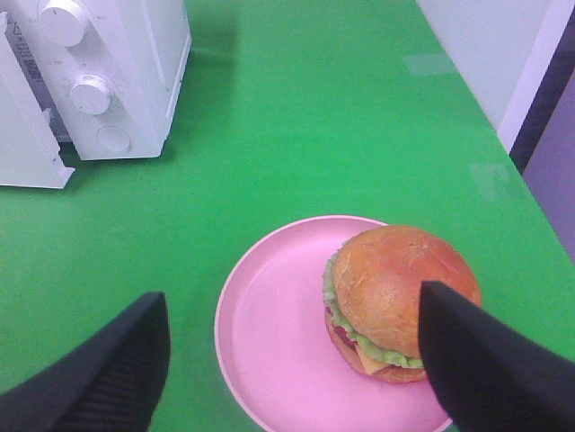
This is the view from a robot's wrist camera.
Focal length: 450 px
1. How far off is pixel (327,313) from pixel (479,20) (cm)? Format: JSON
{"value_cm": 45.4}
2. Given pixel (541,155) and pixel (306,78), return the one closer to the camera. Format: JSON
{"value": "pixel (306,78)"}
3. Do you think pixel (479,20) or pixel (92,375) is closer to the camera? Format: JSON
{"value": "pixel (92,375)"}
4. depth from camera for pixel (550,239)
I need it in cm. Format: JSON
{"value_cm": 45.4}
